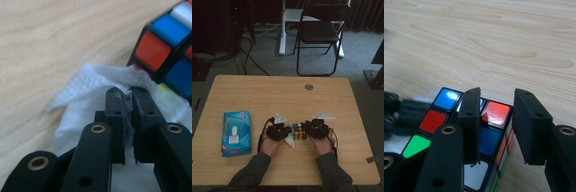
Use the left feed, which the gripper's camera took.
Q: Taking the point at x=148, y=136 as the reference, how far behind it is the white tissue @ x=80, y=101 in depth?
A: Depth difference is 2.6cm.
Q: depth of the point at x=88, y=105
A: About 9.8cm.
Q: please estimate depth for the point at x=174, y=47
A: It's 8.0cm away.
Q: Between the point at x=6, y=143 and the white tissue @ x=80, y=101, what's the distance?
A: roughly 4.5cm
